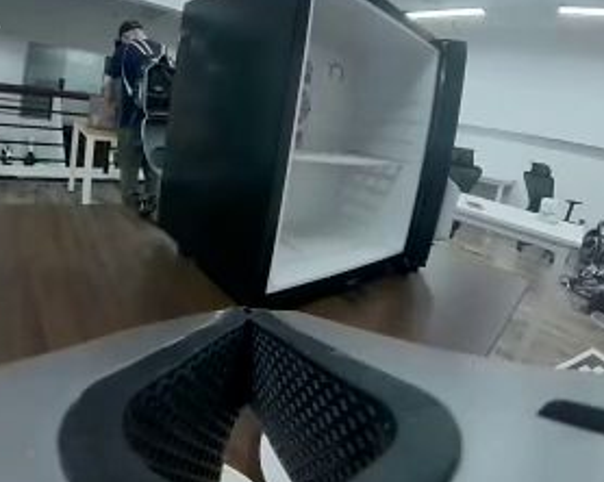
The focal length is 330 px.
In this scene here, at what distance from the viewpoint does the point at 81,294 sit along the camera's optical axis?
1.348 ft

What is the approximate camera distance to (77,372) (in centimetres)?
7.0

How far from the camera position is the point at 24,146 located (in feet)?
9.178

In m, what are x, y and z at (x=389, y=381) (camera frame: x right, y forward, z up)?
(0.021, 0.079, -0.033)

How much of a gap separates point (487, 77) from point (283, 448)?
18.455 ft

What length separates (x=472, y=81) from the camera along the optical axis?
14.652ft

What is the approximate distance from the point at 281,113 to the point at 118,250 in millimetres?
406

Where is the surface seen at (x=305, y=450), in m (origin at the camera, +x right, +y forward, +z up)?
(0.002, 0.092, -0.060)

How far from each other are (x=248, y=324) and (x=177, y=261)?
0.514 m

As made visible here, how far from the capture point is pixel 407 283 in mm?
695

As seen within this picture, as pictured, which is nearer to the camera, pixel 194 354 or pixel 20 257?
pixel 194 354

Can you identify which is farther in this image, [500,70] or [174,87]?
[500,70]

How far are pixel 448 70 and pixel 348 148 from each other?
0.282 meters

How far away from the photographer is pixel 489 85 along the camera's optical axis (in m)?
4.331

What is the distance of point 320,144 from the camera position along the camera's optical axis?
727mm

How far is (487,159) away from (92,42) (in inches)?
231.29

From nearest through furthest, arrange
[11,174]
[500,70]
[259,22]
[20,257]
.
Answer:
[259,22] → [20,257] → [11,174] → [500,70]

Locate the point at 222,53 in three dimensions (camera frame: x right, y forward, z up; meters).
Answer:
(-0.115, 0.429, 0.281)

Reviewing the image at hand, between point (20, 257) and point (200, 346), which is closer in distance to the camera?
point (200, 346)

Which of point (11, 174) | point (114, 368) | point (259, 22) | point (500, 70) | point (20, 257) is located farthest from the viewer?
point (500, 70)

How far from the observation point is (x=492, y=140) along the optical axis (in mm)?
4582

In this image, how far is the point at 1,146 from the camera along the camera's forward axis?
2.592 metres

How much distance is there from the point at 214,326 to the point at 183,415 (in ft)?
0.093
